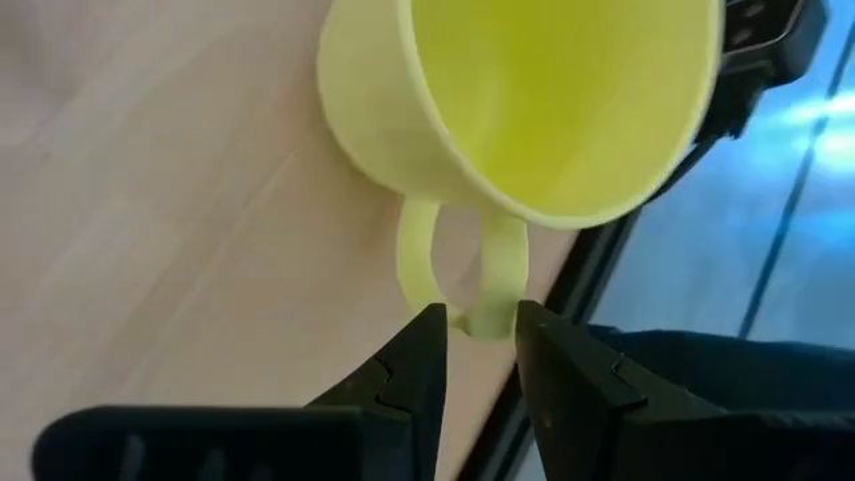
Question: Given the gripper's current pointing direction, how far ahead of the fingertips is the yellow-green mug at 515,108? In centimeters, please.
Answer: Approximately 7.4cm

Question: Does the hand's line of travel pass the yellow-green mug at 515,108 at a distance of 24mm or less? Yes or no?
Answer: No

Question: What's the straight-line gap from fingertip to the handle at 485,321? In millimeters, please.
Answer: Approximately 4mm

